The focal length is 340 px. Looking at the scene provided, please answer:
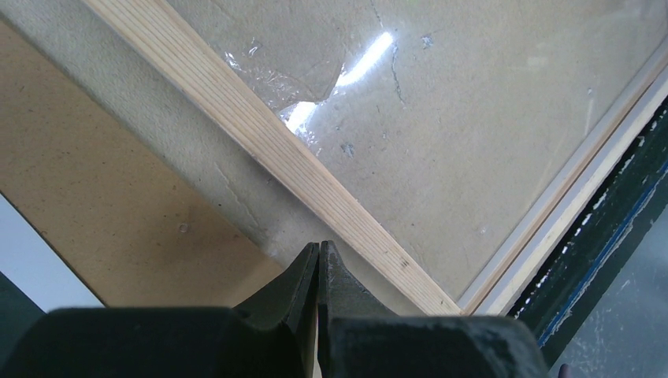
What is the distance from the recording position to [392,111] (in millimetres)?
178

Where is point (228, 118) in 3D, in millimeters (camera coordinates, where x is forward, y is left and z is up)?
(126, 41, 27)

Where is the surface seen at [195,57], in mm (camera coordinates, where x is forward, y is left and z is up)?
(117, 50, 47)

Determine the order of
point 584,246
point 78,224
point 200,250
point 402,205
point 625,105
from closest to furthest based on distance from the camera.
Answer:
point 78,224 → point 200,250 → point 402,205 → point 625,105 → point 584,246

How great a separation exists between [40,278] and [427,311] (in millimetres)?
190

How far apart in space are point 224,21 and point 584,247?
13.87 inches

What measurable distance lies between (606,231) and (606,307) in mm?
108

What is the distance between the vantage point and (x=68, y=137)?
4.55 inches

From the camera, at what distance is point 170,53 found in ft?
0.373

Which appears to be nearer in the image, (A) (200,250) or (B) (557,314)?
(A) (200,250)

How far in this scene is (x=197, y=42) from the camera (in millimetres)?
118

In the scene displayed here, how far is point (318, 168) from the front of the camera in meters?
0.154

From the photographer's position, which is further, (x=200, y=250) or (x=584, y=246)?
(x=584, y=246)

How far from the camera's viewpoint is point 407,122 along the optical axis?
0.185m

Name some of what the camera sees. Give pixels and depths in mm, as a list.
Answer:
- brown backing board (102, 197): 125 mm

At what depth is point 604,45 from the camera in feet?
0.816

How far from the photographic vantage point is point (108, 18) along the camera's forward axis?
106 mm

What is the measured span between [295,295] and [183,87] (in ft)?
0.272
